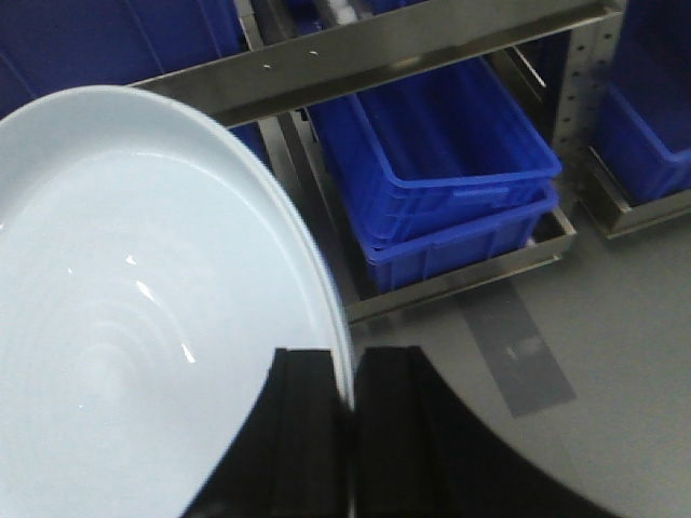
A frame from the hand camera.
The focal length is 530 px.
Prompt: Depth check: is the spot at pixel (x=55, y=189) in front of the spot at pixel (x=666, y=261) from the camera's point of view?
Response: Yes.

Prompt: Depth check: is the spot at pixel (x=566, y=167) in front of the spot at pixel (x=30, y=459) from the camera's point of view?
Response: No.

Prompt: Depth check: is the spot at pixel (x=634, y=17) in front of the spot at pixel (x=604, y=390) from the camera's point of view?
Response: No.

Prompt: Tell me the distance from the viewpoint to the spot at pixel (x=46, y=220).
Response: ~19.4 centimeters.

